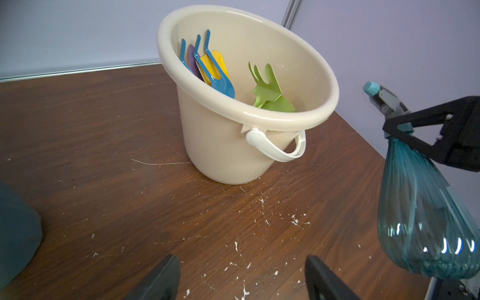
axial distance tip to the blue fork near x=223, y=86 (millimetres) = 218
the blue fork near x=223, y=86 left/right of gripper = left
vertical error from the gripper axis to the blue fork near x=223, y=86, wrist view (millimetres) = 67 up
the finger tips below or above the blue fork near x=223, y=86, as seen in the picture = below
